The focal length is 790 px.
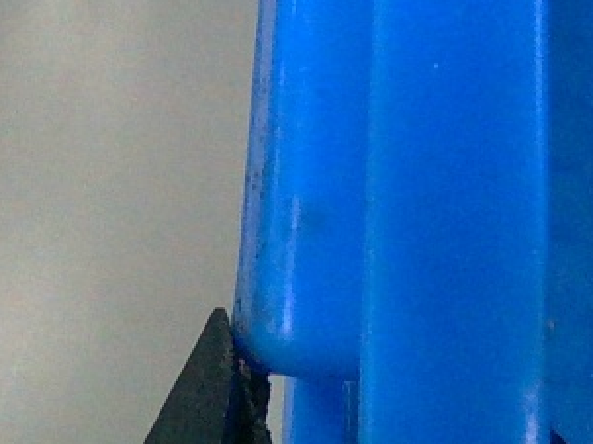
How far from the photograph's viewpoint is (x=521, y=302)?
6.6cm

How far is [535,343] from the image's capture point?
6.6 centimetres

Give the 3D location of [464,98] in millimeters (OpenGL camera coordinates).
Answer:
(14, 10, -66)

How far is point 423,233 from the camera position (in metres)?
0.066

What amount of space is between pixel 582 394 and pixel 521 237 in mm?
187

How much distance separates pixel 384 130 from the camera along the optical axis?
0.217ft

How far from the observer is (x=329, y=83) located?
0.071m

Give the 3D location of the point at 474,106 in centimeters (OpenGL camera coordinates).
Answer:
(1.5, 1.0, -6.6)

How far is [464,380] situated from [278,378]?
2.0 cm

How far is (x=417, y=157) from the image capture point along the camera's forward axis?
0.216 ft

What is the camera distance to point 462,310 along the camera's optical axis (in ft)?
0.214

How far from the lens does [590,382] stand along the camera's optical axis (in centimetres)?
23.6

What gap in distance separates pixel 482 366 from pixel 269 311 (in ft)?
0.065

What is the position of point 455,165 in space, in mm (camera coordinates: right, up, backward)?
(13, 5, -66)

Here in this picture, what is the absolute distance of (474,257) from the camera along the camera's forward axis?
0.066m

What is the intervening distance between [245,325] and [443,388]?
2.3 centimetres
